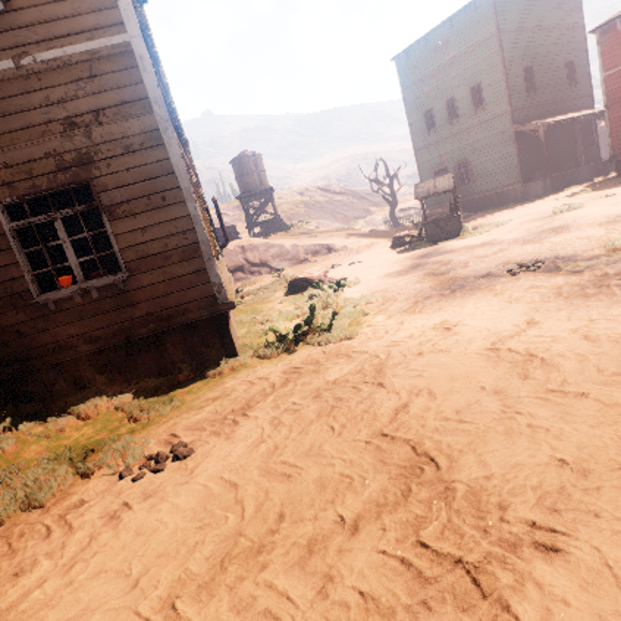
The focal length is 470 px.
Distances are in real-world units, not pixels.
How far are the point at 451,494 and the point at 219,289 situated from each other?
564cm

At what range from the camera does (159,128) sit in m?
7.31

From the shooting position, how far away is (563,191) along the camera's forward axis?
25.8 meters

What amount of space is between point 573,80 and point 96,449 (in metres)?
34.7

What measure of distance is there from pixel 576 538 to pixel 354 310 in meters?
6.74

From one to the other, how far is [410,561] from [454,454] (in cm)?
109

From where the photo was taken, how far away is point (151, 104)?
7239 mm

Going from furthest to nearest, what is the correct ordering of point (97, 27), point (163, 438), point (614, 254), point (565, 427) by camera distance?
1. point (614, 254)
2. point (97, 27)
3. point (163, 438)
4. point (565, 427)

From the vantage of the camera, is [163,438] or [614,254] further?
[614,254]

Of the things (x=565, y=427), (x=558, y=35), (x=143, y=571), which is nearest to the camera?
(x=143, y=571)

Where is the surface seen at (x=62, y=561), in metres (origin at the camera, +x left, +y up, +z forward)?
(1.79, -1.82, 3.27)

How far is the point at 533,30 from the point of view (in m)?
28.0

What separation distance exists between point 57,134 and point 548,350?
7137 millimetres

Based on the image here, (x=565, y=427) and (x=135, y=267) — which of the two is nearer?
(x=565, y=427)

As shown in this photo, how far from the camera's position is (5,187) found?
7.06 metres

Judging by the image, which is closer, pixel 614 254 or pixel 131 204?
pixel 131 204

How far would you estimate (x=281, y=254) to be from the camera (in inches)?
1015

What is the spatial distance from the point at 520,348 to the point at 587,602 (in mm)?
3249

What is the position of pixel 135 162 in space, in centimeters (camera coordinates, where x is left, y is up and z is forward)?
(261, 218, 731)

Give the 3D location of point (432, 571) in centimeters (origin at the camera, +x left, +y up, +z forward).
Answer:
(-61, -131, 223)

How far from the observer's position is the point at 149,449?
5040 millimetres

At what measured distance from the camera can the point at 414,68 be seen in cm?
3211

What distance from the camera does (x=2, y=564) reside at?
11.4 ft
